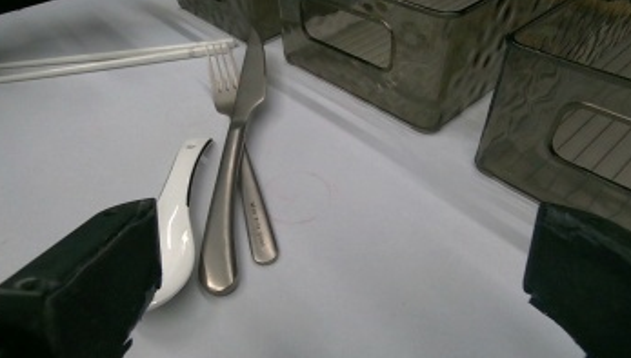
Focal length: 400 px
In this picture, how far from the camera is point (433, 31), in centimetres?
About 20.7 cm.
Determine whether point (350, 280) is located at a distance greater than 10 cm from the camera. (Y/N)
Y.
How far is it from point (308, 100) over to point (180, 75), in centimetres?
About 11.8 cm.
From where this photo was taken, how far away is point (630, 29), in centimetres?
About 32.4 cm.
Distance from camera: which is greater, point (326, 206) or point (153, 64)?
Point (153, 64).
